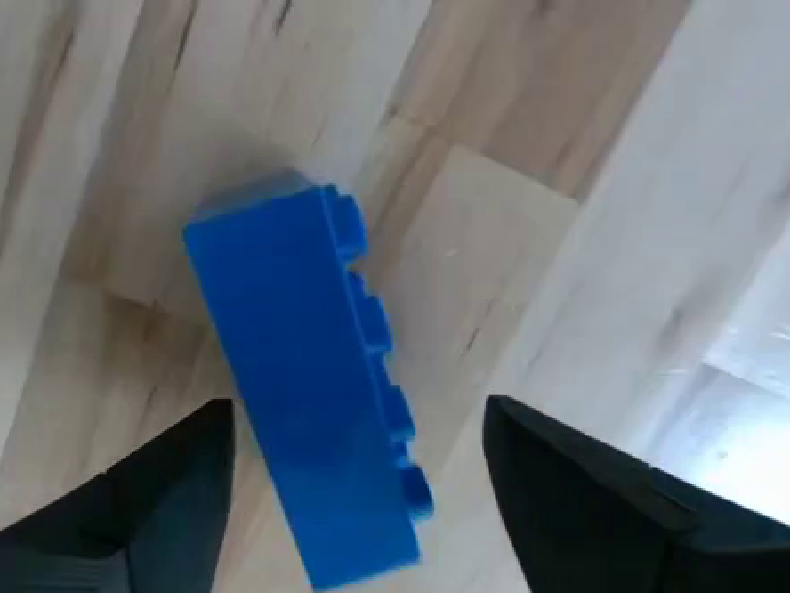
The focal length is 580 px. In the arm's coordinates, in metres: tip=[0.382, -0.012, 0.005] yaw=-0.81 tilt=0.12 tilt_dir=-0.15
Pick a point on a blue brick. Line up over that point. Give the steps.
Blue brick: at (305, 381)
Where the gripper would land: (367, 418)
Gap right in the picture ≈ -0.013 m
Gap up in the picture ≈ 0.014 m
Picture right, in the arm's axes = (cos(yaw), sin(yaw)) = (cos(-0.81), sin(-0.81)) = (0.689, -0.724)
Picture up, in the arm's axes = (-sin(yaw), cos(yaw)) = (0.724, 0.689)
Move = gap right · picture right + gap up · picture up = -0.013 · (0.689, -0.724) + 0.014 · (0.724, 0.689) = (0.001, 0.019) m
Target = tip + move = (0.382, -0.012) + (0.001, 0.019) = (0.383, 0.007) m
Distance to move = √(0.001² + 0.019²) = 0.019 m
Lined up already (within 0.02 m)? 0.019 < 0.02, so yes
